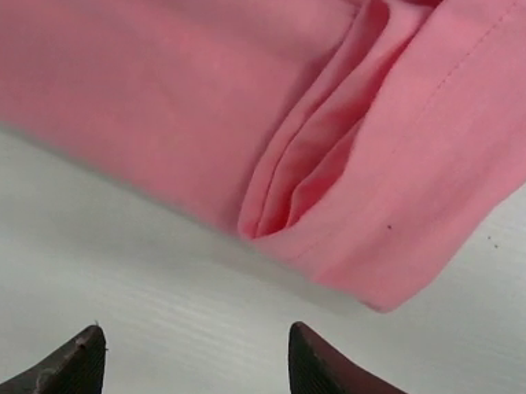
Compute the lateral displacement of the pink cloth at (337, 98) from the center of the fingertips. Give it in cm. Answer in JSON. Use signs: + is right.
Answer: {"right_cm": 4.6}
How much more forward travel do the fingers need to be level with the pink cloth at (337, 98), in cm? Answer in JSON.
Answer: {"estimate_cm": 6.7}
